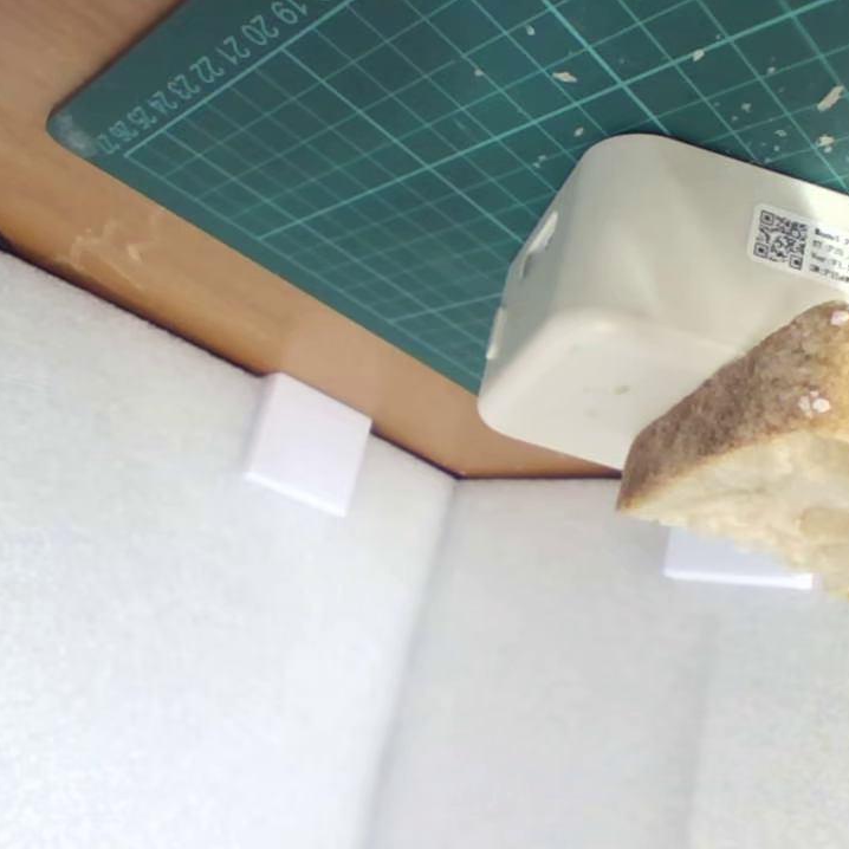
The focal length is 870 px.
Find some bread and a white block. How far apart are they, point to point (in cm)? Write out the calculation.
Bread: at (817, 460), depth ~ 21.3 cm
White block: at (308, 445), depth ~ 55.8 cm
Offset across the image ~ 16.2 cm
Depth offset = 55.8 - 21.3 = 34.5 cm
Total distance = sqrt(offset across the image**2 + depth offset**2) = sqrt(16.2**2 + 34.5**2) = 38.1 cm
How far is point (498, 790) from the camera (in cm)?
52.9
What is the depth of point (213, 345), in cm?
52.2
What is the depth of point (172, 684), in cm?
50.2
